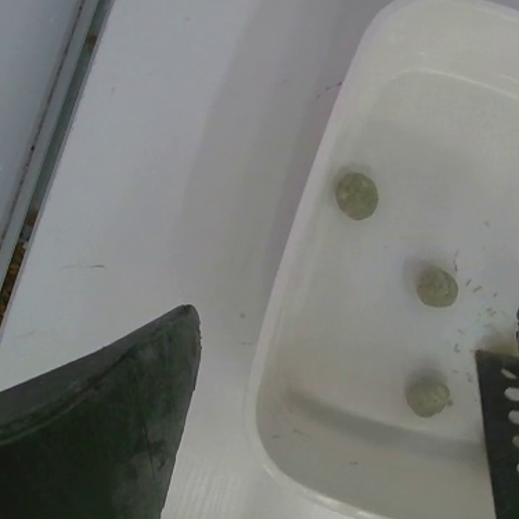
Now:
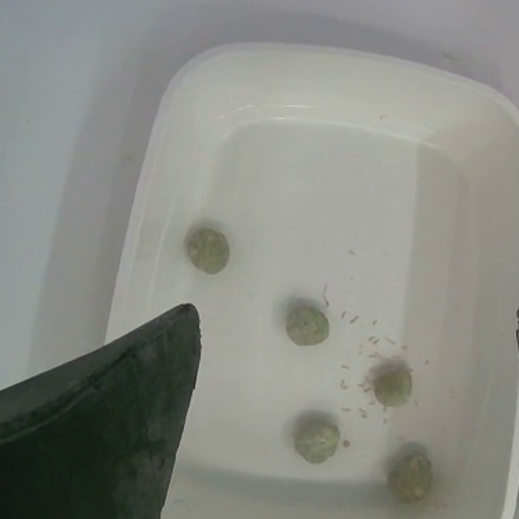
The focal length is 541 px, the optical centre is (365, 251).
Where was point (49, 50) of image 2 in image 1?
out of view
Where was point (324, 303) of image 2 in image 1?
[453, 268]
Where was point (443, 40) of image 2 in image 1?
out of view
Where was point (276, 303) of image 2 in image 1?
[408, 259]
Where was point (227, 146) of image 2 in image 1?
[387, 90]
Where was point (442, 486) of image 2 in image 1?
out of view
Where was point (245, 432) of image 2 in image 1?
[361, 377]
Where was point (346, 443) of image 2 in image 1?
[450, 402]
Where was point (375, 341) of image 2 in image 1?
[492, 312]
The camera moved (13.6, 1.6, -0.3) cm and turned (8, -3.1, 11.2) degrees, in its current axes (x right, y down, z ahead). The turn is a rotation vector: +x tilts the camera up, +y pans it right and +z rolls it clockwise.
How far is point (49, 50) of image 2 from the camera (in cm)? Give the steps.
In image 1: out of view, so can't triangulate
Depth ≈ 44.7 cm
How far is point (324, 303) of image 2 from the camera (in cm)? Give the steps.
In image 1: (453, 268)
Lens distortion: small
Without the rotation = (453, 268) rotated by (-8, 3.1, -11.2) degrees = (494, 324)
Disparity in x = 494 − 324 = 170 px
Pixels from centre = 494 − 365 = 129 px
Depth = (focal length × move right − pixels from centre × move ahead) ÷ disparity = (541 × 13.6 − 129 × (-0.3)) ÷ 170 = (7357.6 − (-38.7)) ÷ 170 = 7396.3 ÷ 170 = 43.5 cm
